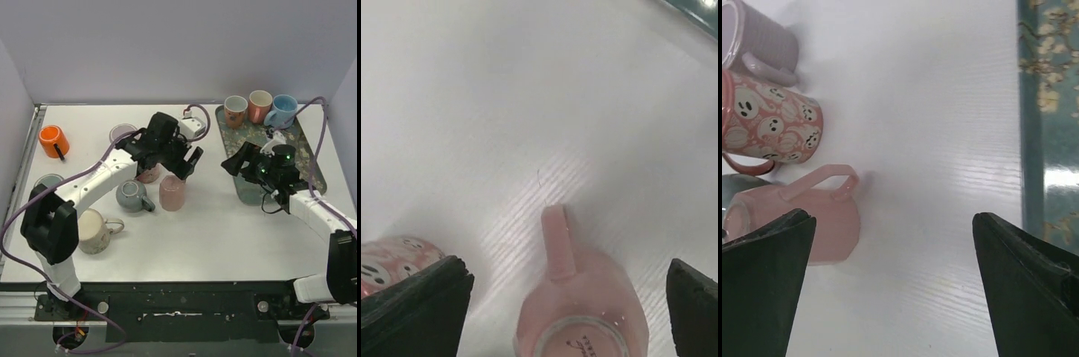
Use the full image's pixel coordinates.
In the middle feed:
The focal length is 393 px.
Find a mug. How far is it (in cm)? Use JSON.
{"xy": [566, 270], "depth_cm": 22.1}
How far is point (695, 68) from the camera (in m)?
0.293
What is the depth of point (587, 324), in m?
0.193
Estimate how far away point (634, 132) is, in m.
0.296
